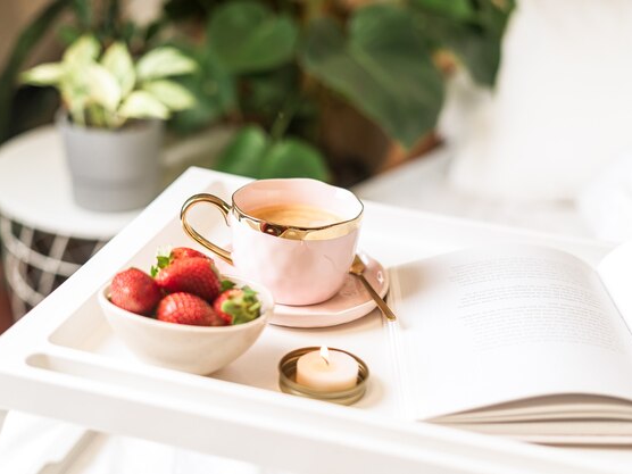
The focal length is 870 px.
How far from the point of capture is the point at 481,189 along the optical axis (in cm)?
162

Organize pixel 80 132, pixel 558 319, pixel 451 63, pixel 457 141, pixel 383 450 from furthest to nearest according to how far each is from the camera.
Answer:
pixel 451 63
pixel 457 141
pixel 80 132
pixel 558 319
pixel 383 450

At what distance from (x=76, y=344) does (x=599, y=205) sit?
97 centimetres

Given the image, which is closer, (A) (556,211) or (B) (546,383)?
(B) (546,383)

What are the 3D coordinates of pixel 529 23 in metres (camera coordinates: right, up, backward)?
(0.38, 0.39, -1.58)

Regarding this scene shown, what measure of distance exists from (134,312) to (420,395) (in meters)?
0.22

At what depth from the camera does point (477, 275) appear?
0.80 m

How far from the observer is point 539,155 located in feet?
5.10

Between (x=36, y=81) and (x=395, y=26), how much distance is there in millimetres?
679

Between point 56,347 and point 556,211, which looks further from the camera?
point 556,211

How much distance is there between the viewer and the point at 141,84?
1.49m

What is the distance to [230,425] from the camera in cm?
59

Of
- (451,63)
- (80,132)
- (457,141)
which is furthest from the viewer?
(451,63)

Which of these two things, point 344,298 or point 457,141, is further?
point 457,141

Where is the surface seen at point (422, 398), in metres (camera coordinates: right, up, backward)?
(0.08, -0.12, -0.65)

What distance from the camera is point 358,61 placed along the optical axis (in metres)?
1.65

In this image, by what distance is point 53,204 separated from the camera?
4.90 ft

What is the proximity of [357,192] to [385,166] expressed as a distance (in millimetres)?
534

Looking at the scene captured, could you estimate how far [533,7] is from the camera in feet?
5.19

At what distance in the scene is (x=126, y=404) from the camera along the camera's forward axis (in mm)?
599

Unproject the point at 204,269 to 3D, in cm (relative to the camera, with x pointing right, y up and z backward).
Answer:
(-9, -3, -67)

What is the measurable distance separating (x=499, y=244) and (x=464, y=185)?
792mm

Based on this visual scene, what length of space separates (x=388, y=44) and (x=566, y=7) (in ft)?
1.10
